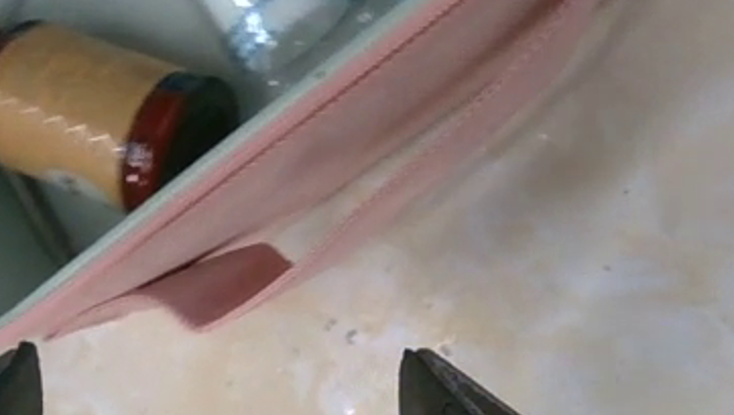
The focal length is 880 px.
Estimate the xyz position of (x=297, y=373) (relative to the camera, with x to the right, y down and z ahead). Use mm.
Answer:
(-22, 51, 268)

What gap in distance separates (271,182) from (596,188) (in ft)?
0.305

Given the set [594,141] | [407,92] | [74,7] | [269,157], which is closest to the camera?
[269,157]

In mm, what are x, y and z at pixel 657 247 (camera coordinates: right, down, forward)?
(72, 10, 234)

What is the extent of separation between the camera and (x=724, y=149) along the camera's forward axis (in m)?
0.227

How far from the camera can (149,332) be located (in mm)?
283

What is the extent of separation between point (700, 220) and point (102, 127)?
0.152m

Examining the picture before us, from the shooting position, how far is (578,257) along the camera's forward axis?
24.0cm

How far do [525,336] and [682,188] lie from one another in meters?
0.055

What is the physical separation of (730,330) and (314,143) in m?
0.120

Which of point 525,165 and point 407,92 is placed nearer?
point 407,92

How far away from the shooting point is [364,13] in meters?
0.225

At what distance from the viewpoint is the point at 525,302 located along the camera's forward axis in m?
0.245

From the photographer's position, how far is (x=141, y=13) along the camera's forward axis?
0.876 feet

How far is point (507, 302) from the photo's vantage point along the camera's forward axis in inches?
9.71

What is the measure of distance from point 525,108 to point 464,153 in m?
0.020

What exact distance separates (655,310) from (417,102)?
0.276 feet

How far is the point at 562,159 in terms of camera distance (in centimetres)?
23.9

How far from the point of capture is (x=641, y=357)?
23.7 cm

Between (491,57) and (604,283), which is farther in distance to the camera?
(604,283)

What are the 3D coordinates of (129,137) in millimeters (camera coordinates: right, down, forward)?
(-61, -18, 219)

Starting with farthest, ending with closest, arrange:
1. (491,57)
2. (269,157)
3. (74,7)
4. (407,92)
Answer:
(74,7) → (491,57) → (407,92) → (269,157)

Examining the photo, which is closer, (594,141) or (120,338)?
(594,141)
